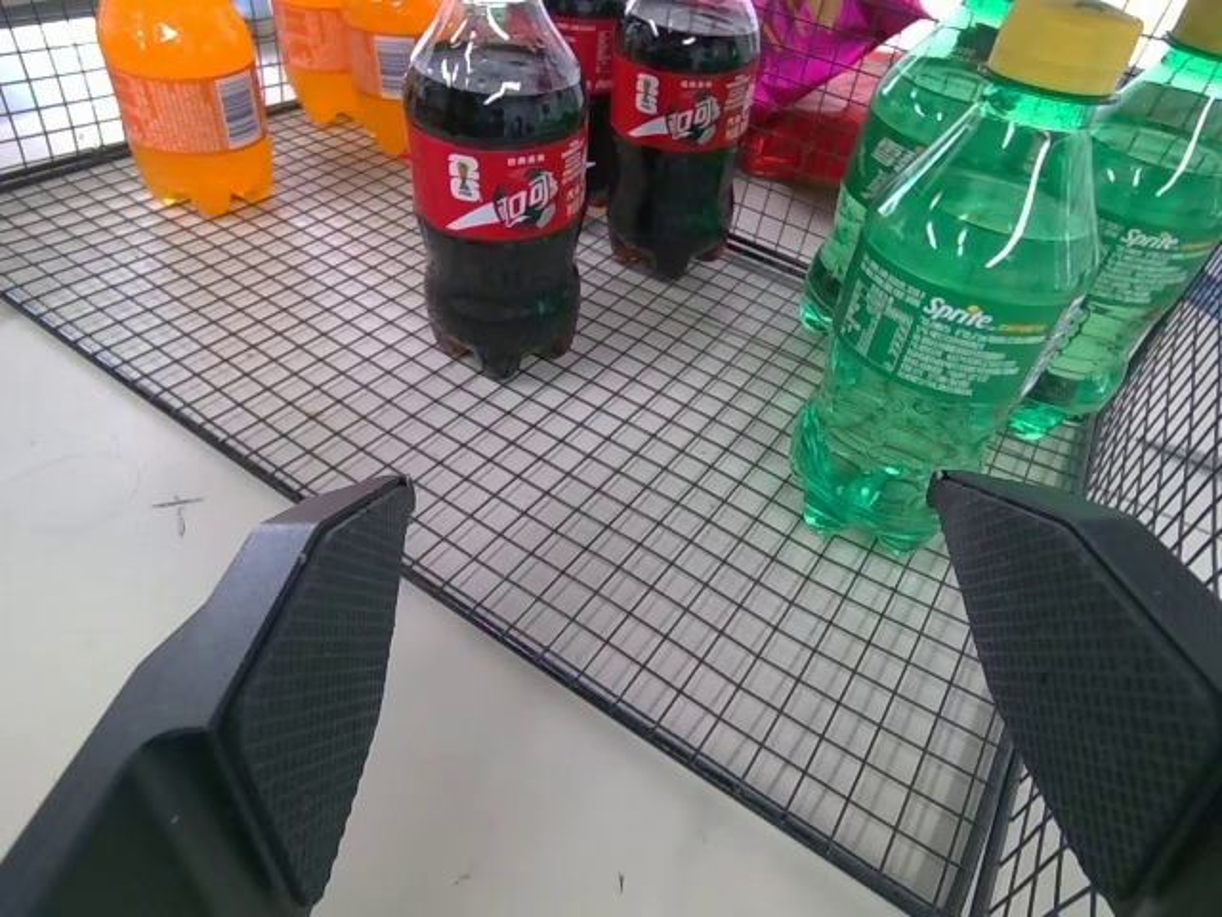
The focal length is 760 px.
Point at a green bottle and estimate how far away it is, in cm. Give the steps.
Pixel: (974, 266)
Opposite edges: (870, 212), (1065, 324)
Size in the image = sqrt((1065 - 870)**2 + (324 - 212)**2) = 225 px
Actual size ~ 5.7 cm
Distance from the camera = focal length * actual size / size in the image = 760 * 5.7 / 225 = 19.3 cm
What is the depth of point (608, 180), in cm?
38.1
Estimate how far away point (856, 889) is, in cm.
18.0
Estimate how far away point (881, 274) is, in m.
0.200
